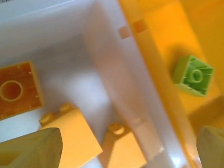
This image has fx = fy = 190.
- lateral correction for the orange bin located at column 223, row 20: right
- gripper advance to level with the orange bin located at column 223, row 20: 4.9 inches
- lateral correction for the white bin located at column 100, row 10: left
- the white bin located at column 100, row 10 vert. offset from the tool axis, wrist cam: up by 2.0 inches
